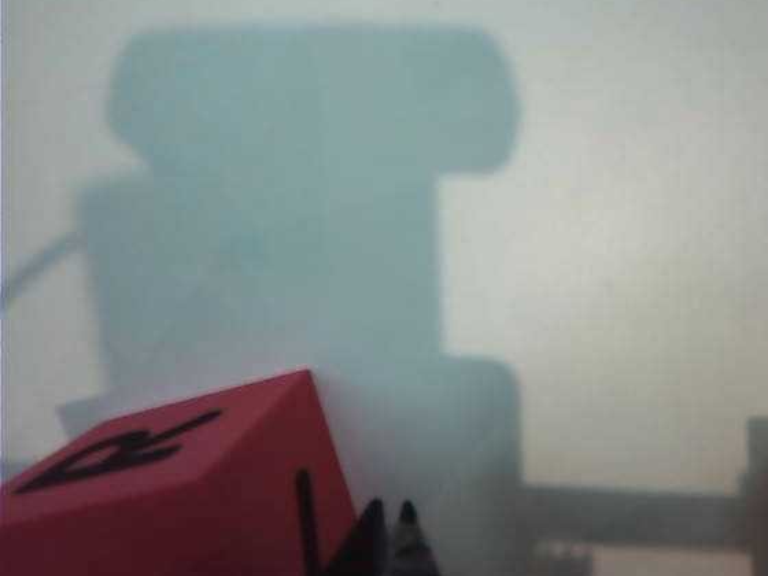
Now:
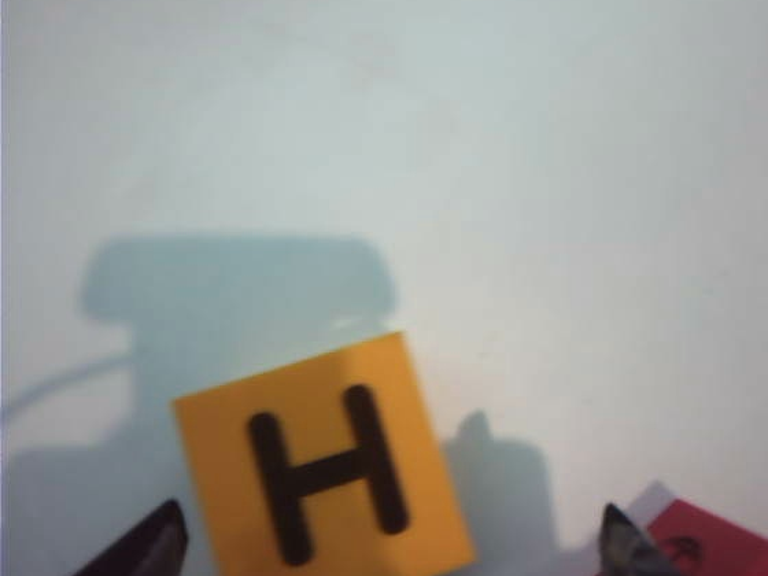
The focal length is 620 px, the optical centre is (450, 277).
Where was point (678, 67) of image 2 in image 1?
out of view
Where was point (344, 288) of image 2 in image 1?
out of view
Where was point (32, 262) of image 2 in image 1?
out of view
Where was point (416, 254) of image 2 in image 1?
out of view
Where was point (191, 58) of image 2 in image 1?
out of view
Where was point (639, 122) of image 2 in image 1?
out of view
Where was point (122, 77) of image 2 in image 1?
out of view
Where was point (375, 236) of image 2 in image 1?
out of view
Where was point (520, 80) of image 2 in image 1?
out of view
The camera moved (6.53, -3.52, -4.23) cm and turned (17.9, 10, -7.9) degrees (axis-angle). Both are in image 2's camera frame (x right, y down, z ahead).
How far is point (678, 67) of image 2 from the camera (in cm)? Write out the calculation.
Match in image 1: out of view, so can't triangulate
Estimated depth ≈ 20.5 cm
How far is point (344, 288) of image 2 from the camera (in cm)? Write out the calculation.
Match in image 1: out of view, so can't triangulate
Estimated depth ≈ 18.6 cm
